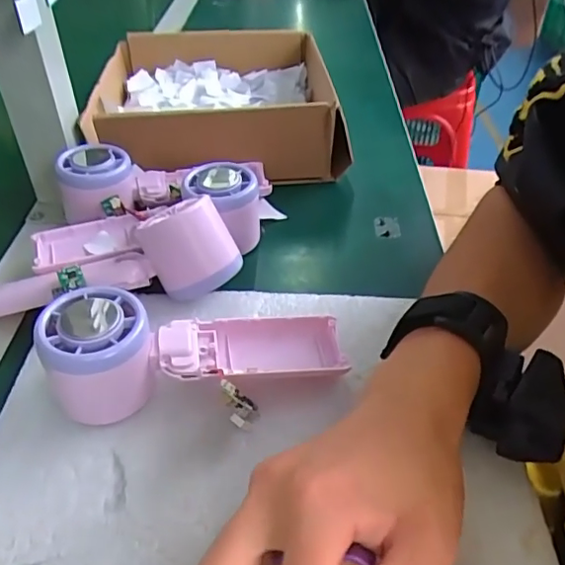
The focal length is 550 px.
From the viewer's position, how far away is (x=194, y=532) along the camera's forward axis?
25.7cm

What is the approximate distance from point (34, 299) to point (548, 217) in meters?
0.308

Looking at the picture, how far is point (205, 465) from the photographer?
0.934ft

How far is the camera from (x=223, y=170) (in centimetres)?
41.2

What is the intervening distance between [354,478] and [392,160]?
390mm

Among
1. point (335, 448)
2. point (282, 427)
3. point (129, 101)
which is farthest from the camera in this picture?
point (129, 101)

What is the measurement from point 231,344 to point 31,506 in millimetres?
130

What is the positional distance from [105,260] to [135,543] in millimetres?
189

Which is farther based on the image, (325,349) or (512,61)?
(512,61)

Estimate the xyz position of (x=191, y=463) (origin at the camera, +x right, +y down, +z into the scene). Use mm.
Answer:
(-47, 94, 286)

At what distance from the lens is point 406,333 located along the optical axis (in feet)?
0.964

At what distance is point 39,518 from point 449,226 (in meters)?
1.041

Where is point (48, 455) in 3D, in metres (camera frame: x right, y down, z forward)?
(-0.121, 0.090, 0.287)

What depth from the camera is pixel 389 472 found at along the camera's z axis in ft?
0.645

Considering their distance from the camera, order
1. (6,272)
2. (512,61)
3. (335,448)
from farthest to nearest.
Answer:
(512,61)
(6,272)
(335,448)

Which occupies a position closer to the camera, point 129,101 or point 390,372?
point 390,372

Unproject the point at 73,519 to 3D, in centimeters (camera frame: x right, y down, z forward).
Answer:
(-9.9, 11.2, 26.2)

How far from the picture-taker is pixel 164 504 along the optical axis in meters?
0.270

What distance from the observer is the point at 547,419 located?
25.9 centimetres

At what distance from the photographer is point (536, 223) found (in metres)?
0.303

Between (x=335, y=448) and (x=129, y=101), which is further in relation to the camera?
(x=129, y=101)

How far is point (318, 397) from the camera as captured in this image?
1.027ft

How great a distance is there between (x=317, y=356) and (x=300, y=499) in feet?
0.471
